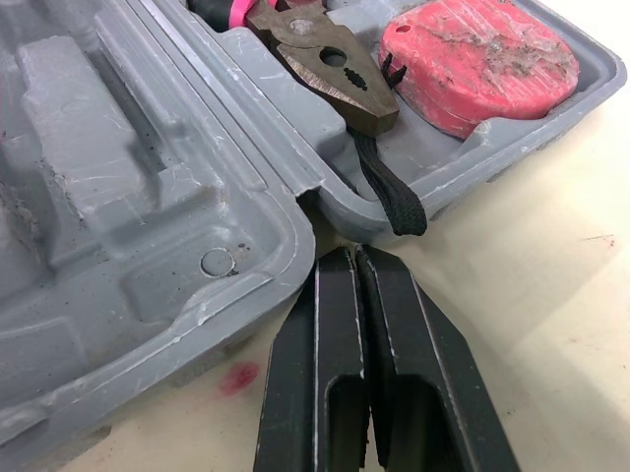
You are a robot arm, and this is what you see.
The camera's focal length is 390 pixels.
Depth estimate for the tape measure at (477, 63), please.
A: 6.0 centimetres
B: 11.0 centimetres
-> B: 11.0 centimetres
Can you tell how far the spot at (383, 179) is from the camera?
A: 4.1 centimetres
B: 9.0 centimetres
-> B: 9.0 centimetres
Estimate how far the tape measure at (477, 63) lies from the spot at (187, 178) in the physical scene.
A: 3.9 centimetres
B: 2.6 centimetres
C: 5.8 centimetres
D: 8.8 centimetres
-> D: 8.8 centimetres
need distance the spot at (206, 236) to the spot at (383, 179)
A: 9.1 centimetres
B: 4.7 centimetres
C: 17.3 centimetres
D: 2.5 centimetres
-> B: 4.7 centimetres
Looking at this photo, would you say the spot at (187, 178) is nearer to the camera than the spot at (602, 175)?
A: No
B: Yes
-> B: Yes
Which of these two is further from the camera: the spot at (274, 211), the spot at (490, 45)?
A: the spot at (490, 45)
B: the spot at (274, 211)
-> A: the spot at (490, 45)
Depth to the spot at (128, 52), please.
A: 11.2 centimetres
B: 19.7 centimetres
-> A: 11.2 centimetres
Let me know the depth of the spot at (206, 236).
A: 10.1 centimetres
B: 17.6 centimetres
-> A: 10.1 centimetres
